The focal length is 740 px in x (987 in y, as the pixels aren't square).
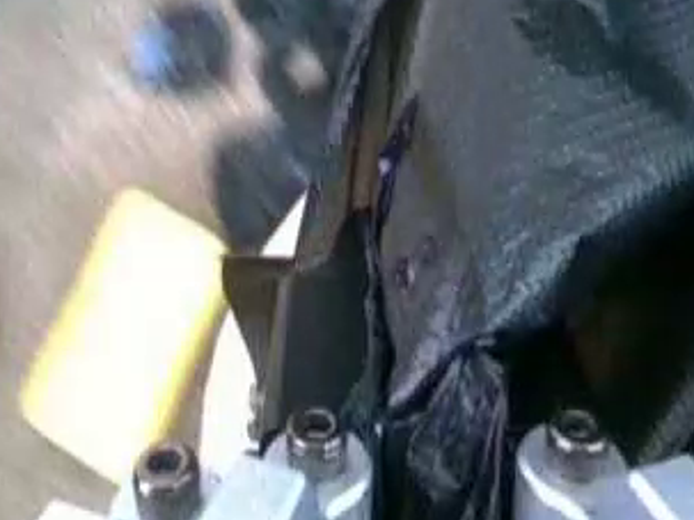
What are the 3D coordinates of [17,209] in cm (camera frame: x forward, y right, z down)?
(44.3, -19.8, -2.3)

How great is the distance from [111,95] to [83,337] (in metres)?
0.13

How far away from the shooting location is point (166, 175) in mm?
459

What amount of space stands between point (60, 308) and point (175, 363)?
79 millimetres

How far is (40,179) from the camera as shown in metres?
0.45

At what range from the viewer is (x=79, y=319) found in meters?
0.40

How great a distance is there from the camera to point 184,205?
45.4cm

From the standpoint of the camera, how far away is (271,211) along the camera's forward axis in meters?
0.46

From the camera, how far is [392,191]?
11.9 cm

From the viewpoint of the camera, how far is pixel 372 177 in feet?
0.41

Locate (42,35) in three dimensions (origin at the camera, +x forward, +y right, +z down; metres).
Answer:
(0.479, -0.198, -0.110)

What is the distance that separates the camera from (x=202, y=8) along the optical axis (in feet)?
1.62

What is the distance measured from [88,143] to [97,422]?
143 mm

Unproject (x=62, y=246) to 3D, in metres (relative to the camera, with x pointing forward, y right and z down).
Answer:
(0.439, -0.169, -0.006)

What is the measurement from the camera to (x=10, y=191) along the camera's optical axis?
446 millimetres

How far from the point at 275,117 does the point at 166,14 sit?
0.303 ft
